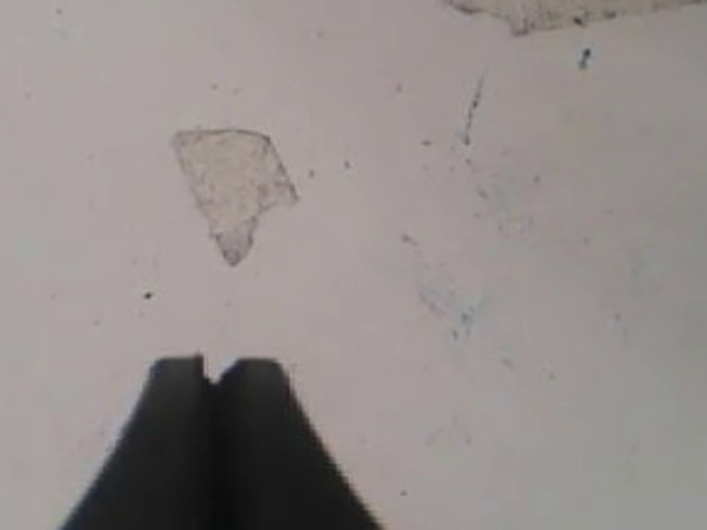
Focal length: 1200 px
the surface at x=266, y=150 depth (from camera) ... 10.4 in.
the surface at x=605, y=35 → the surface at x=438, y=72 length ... 1.4 in.
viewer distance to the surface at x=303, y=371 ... 10.2 in.
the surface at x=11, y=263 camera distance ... 10.6 in.
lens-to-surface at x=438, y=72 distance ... 10.3 in.
